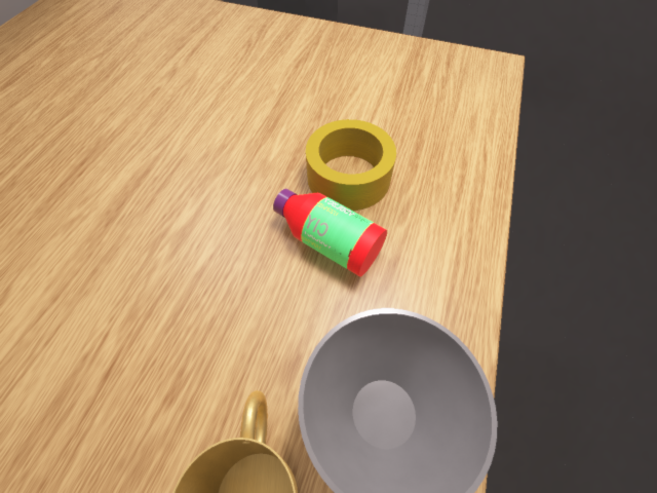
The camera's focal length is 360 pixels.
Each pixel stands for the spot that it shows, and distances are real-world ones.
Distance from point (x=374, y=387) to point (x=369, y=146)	11 inches
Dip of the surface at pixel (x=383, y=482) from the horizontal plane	57°
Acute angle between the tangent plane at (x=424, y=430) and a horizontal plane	52°
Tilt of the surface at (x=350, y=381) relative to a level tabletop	53°
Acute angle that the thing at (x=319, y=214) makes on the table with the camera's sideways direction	35°
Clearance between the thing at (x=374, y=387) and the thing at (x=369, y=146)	6 inches
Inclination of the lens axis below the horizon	59°
